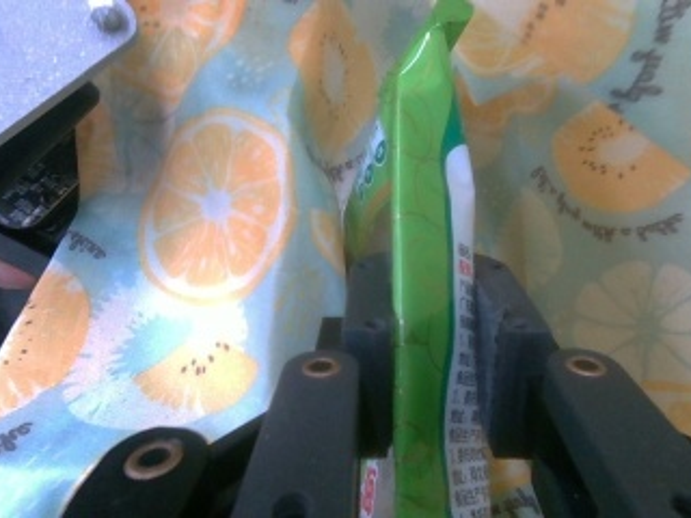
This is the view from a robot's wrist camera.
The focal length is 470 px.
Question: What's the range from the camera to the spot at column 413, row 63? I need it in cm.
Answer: It's 8.3 cm away.

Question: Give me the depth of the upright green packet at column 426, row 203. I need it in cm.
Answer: The upright green packet at column 426, row 203 sits about 8.1 cm away.

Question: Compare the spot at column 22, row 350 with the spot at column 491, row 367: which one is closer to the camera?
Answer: The spot at column 491, row 367, by the look of it.

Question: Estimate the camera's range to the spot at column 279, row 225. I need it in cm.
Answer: Looks like 13.3 cm.

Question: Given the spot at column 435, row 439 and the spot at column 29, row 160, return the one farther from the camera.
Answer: The spot at column 29, row 160 is more distant.

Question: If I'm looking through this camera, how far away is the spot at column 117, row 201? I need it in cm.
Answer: Looks like 14.5 cm.

